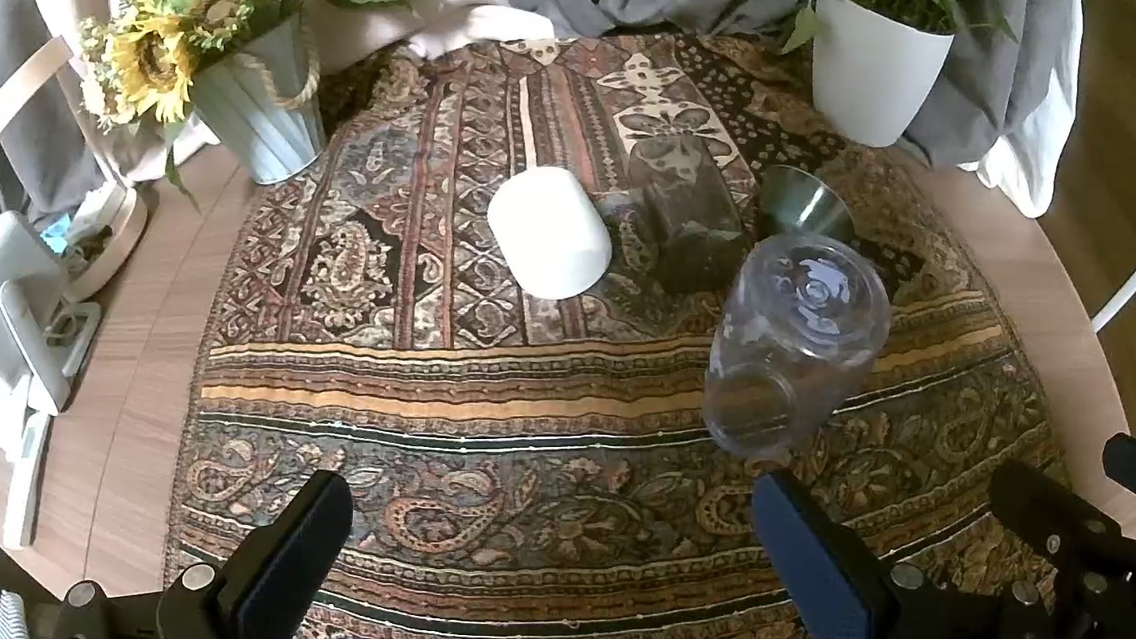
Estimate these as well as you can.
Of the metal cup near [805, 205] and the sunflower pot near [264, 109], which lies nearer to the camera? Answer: the metal cup
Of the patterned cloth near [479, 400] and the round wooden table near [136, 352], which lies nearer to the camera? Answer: the patterned cloth
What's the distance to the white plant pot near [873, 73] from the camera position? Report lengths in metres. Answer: Around 0.324 metres.
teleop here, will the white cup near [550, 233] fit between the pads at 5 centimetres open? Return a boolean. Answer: False
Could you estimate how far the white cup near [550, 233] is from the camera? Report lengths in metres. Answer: Estimated at 0.281 metres.
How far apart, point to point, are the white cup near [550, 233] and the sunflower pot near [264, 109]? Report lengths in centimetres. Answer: Approximately 31.7 centimetres.
